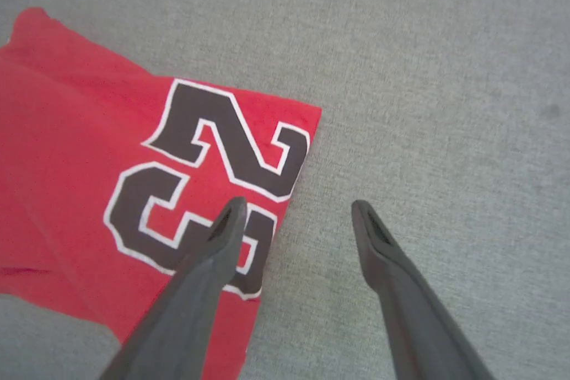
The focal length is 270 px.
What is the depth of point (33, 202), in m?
0.14
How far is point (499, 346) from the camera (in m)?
0.13
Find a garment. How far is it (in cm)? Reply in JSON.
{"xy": [44, 177], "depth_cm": 14.0}
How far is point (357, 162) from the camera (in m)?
0.15
